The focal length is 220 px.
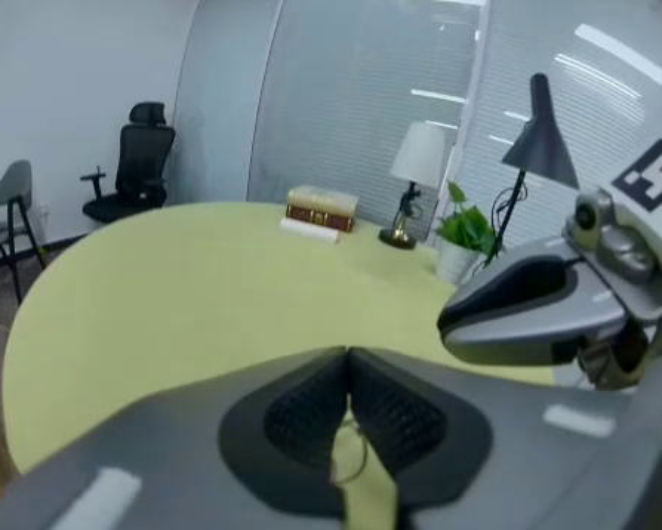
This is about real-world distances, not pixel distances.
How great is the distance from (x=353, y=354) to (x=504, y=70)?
1.102 meters

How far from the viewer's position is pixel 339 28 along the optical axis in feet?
2.366

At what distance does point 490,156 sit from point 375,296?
765mm

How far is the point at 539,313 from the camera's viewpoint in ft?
0.302

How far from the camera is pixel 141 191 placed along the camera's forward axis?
1436 mm

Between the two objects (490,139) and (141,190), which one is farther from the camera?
(141,190)

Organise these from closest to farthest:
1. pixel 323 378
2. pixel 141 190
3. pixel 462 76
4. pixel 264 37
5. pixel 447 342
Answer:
pixel 323 378 < pixel 447 342 < pixel 462 76 < pixel 264 37 < pixel 141 190

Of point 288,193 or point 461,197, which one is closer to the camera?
point 461,197

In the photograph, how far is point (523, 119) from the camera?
1.867 ft

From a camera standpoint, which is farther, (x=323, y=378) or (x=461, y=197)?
(x=461, y=197)

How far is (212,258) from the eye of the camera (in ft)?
1.343

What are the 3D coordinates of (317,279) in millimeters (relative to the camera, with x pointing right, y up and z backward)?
(-25, -27, -420)

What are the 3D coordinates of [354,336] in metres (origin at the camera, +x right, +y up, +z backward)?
(0.032, -0.099, -0.302)

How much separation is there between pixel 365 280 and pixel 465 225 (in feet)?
0.807

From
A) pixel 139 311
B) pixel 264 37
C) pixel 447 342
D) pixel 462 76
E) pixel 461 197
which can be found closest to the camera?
pixel 447 342

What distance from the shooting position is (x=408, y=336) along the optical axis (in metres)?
0.318

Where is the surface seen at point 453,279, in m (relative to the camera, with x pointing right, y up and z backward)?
(0.295, -0.039, -0.499)

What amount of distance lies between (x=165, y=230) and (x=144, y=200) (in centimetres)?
149.4

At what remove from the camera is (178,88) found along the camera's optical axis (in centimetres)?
134.5

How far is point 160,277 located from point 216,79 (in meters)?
1.606

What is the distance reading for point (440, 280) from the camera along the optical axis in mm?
515

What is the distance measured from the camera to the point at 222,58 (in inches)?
41.68

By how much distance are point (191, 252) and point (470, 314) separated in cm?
46.5
